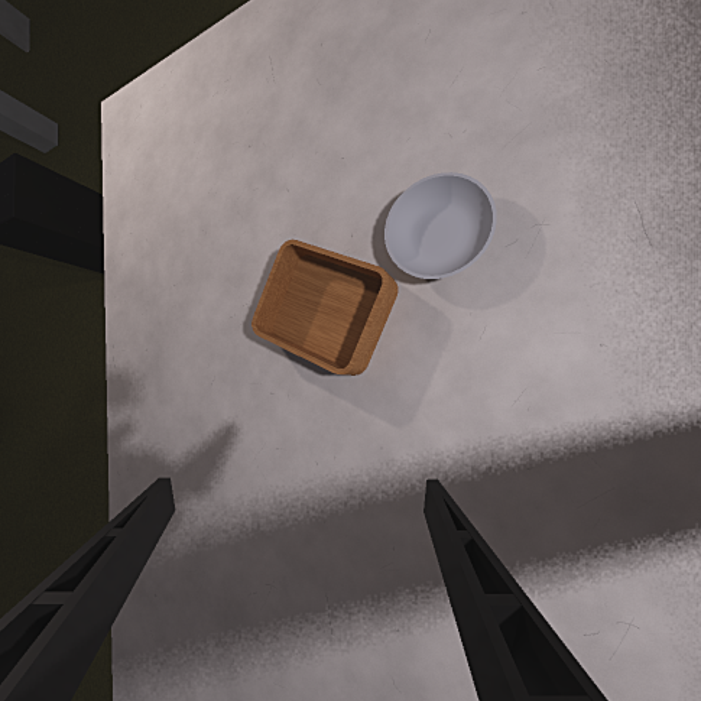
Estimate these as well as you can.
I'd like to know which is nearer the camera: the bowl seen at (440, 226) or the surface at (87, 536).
bowl seen at (440, 226)
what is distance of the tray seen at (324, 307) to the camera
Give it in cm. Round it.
37
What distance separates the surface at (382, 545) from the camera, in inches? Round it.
13
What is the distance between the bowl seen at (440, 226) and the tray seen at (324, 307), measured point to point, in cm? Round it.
14
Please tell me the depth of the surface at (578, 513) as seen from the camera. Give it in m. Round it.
0.28
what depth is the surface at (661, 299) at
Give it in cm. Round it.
27
